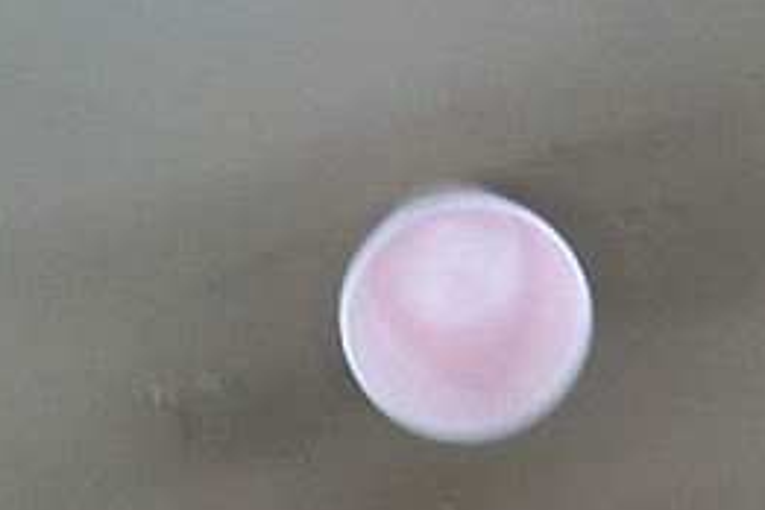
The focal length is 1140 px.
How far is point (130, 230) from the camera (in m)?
0.411
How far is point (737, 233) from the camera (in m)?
0.426
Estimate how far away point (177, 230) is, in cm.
41.2
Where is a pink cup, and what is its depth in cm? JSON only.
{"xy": [467, 300], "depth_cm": 41.7}
